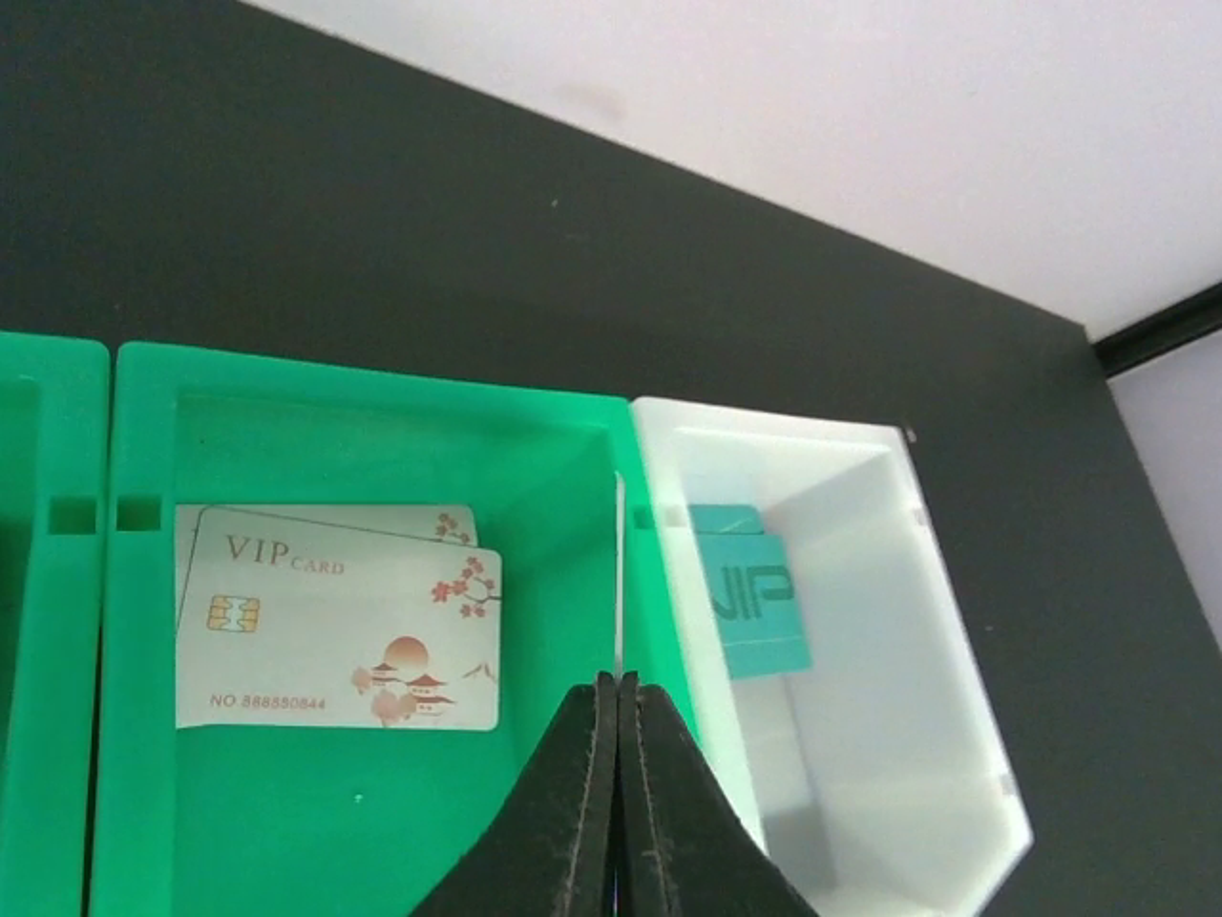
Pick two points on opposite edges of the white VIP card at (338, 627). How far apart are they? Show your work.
True size ≈ 5.3 cm
Edges: (336, 724), (341, 528)
Apparent size = √((341 - 336)² + (724 - 528)²) = 196 px
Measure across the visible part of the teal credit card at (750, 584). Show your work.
True size ≈ 5.3 cm
Edges: (738, 533), (772, 672)
Apparent size = √((772 - 738)² + (672 - 533)²) = 143 px
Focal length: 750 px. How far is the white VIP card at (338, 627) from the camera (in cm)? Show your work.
Depth = focal length × true size / apparent size = 750 × 5.3 / 196 = 20.3 cm
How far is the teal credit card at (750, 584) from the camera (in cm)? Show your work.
Depth = focal length × true size / apparent size = 750 × 5.3 / 143 = 27.8 cm
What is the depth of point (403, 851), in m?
0.20
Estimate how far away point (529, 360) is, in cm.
29.6
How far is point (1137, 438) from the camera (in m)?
0.66
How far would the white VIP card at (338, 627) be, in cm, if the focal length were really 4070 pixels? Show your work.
Depth = focal length × true size / apparent size = 4070 × 5.3 / 196 = 110.1 cm
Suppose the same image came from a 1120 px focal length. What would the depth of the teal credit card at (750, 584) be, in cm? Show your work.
Depth = focal length × true size / apparent size = 1120 × 5.3 / 143 = 41.5 cm
